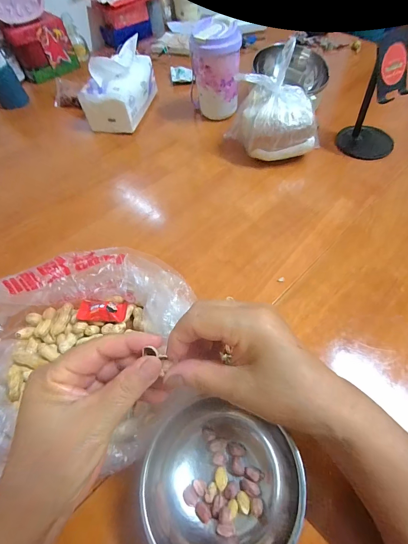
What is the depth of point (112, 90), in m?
0.503
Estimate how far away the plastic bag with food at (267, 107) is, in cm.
45.0
